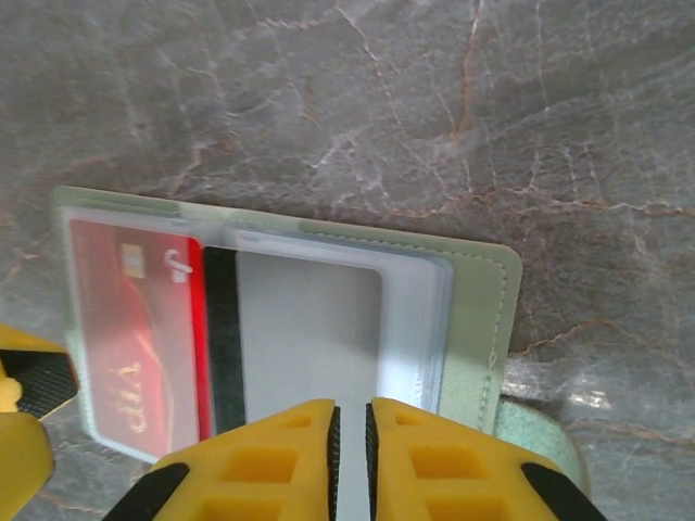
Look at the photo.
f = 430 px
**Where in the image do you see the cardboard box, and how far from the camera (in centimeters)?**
This photo doesn't show any cardboard box.

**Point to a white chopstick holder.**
I can't answer that: there isn't a white chopstick holder in the photo.

